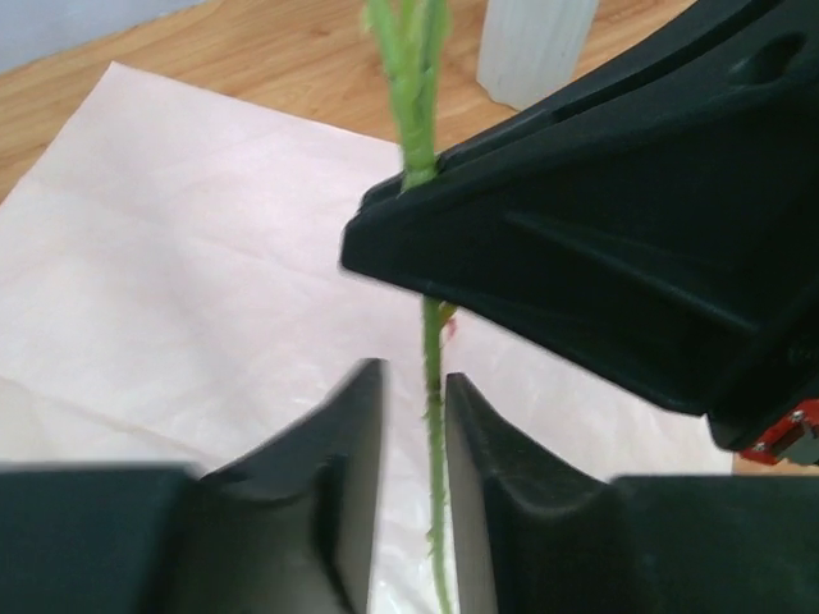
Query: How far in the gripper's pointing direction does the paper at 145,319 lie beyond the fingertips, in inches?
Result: Around 6.2 in
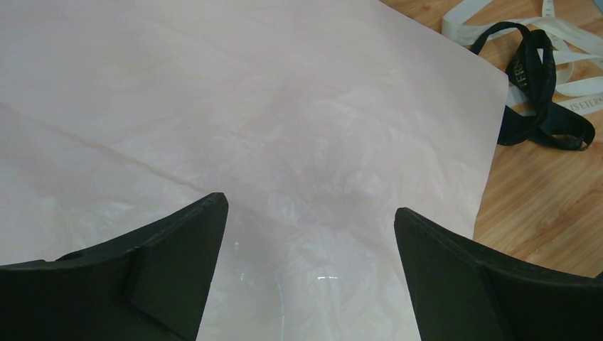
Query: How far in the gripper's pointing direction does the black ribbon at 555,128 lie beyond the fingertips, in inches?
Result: Around 7.6 in
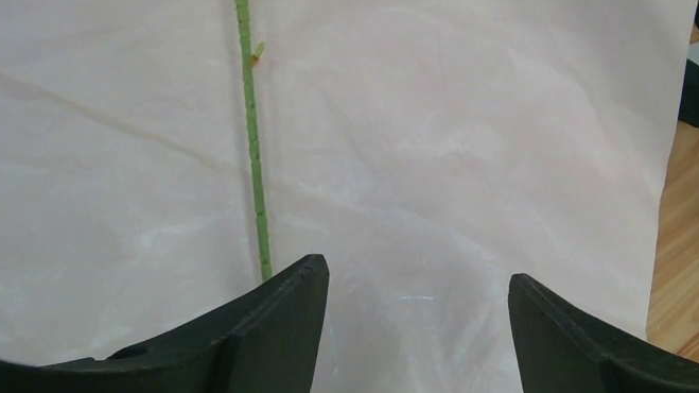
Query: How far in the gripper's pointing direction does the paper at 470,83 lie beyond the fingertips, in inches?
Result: Around 6.6 in
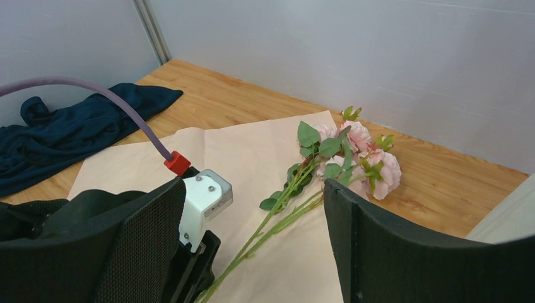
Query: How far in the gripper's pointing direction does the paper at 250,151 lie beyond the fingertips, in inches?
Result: Around 10.3 in
